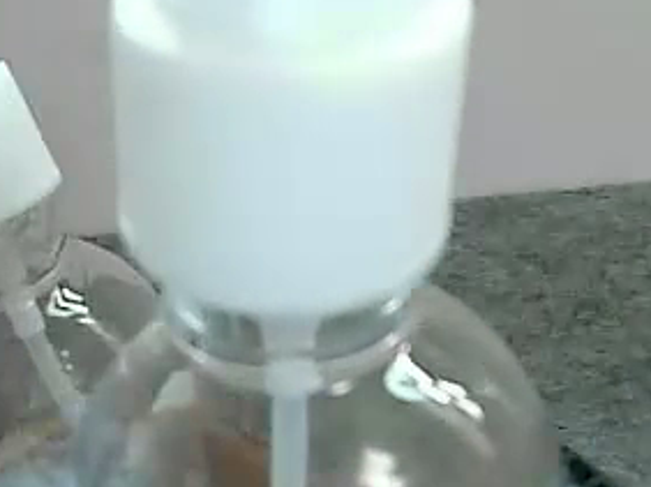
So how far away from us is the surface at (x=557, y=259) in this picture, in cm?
28.7 centimetres.
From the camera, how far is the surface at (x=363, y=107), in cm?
8.0 centimetres.
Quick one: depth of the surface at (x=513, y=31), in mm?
287 millimetres.
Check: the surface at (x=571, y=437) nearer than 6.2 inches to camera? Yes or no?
No.
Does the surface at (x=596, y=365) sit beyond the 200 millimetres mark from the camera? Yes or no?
Yes.
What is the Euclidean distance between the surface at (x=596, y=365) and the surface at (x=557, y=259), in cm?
4.2 centimetres.
